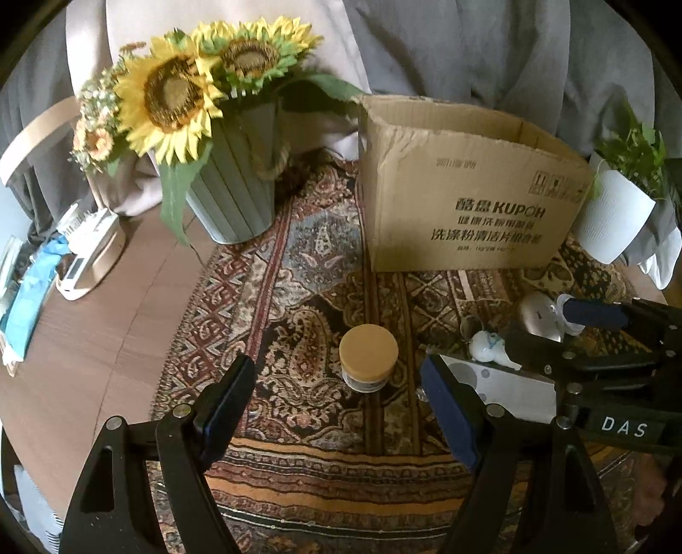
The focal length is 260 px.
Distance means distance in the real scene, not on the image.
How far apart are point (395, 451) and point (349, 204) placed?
0.298 metres

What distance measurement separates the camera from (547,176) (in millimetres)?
156

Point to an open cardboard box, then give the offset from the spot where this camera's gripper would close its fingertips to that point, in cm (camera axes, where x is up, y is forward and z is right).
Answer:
(464, 187), offset (11.5, 4.7, 9.9)

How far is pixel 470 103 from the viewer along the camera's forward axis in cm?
27.5

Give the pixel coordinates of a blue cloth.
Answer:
(33, 293)

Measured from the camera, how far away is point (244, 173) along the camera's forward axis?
0.237 metres

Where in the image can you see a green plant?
[614, 212]

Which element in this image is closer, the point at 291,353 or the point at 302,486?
the point at 302,486

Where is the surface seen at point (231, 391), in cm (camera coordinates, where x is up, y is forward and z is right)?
(-3.7, 8.5, -3.9)

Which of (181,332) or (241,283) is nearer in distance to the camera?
(181,332)

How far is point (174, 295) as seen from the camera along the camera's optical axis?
0.262 metres

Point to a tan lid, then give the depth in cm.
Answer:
[368, 357], 16.9 cm

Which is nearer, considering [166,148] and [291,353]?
[166,148]

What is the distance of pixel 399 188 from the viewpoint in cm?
18.2

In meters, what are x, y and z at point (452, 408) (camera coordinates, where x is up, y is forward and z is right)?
(-0.041, 0.077, 0.039)

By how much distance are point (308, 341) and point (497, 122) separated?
0.347 meters

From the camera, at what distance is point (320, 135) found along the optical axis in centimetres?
36.2

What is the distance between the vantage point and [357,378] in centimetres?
16.6

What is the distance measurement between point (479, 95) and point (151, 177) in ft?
2.038

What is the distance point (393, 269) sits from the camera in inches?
10.11

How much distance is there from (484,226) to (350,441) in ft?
0.699
